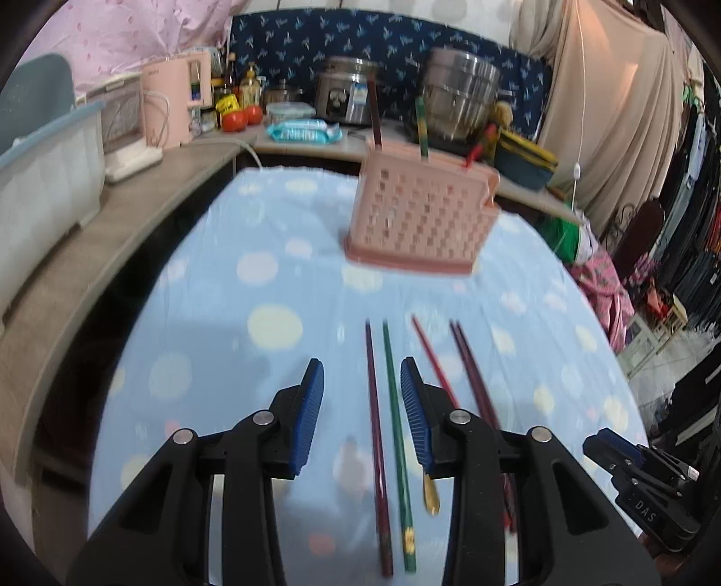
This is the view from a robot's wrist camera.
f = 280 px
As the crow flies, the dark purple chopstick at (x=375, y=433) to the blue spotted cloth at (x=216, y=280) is 0.229 m.
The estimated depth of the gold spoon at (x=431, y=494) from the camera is 0.170 m.
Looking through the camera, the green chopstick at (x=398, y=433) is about 0.205 m away.
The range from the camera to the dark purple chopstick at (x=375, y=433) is 0.204 m.
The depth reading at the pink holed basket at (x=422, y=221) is 0.312 m.
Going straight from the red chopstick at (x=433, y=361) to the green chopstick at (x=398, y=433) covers 0.085 m.
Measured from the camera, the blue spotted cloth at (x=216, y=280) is 0.281 m away.
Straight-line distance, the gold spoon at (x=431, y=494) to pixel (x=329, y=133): 0.767 m.
